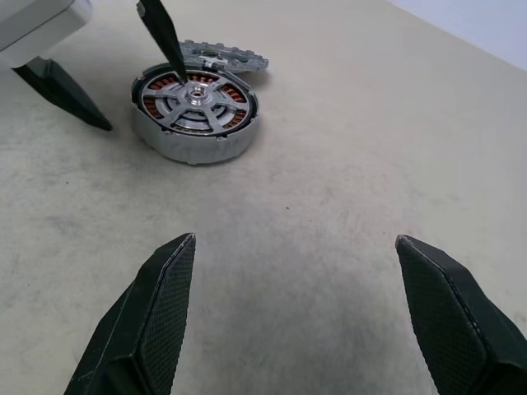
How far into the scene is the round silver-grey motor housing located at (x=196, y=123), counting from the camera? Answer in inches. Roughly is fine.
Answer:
9
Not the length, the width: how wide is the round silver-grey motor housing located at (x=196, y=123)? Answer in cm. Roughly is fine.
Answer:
8
